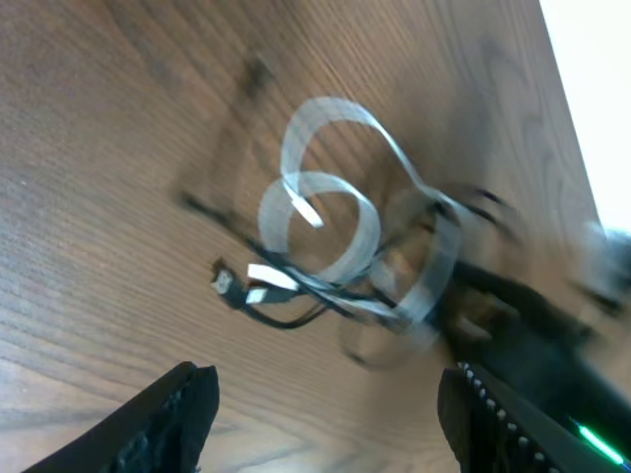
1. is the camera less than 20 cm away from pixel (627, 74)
no
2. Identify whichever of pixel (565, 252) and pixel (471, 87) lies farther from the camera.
pixel (565, 252)
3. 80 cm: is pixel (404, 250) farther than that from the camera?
no
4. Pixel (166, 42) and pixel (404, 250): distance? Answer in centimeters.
about 28.4 cm
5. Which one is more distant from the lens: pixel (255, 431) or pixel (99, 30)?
pixel (255, 431)
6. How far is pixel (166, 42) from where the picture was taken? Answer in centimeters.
about 23.7 cm
